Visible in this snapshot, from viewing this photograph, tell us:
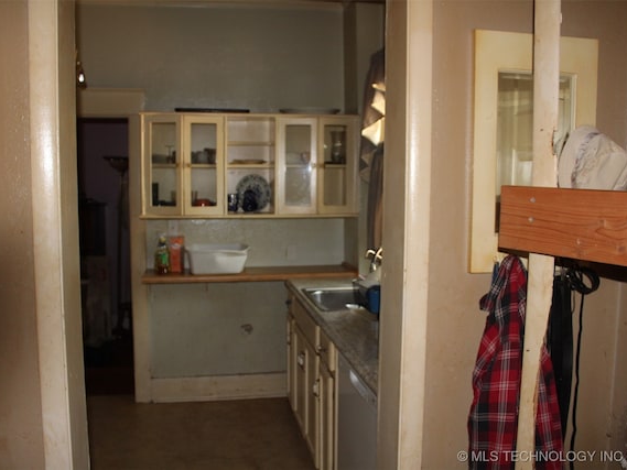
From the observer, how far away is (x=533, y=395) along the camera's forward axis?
3.64 ft

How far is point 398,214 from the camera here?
135 centimetres

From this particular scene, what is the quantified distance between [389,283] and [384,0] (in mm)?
2656

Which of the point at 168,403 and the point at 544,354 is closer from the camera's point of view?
the point at 544,354

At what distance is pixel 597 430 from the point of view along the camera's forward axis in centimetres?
154

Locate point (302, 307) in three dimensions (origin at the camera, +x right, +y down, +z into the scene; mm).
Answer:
(-62, 412, 3236)

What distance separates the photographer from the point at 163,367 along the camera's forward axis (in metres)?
3.96

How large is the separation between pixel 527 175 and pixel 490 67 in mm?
320

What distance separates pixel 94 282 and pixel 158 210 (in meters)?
2.22

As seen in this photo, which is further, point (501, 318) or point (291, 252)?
point (291, 252)

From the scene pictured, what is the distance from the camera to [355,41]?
3695mm

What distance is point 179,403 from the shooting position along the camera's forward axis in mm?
3930

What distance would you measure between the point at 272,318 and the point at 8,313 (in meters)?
2.91

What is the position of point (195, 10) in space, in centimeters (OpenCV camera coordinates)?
(-79, -150, 381)

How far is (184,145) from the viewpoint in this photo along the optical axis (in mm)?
3633

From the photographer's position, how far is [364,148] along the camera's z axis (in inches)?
137

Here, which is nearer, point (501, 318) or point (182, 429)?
point (501, 318)

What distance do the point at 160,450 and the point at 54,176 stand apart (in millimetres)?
2439

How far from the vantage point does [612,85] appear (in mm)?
1468

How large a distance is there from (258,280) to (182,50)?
163 centimetres

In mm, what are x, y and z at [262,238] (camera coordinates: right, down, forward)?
(-361, 24, 4062)
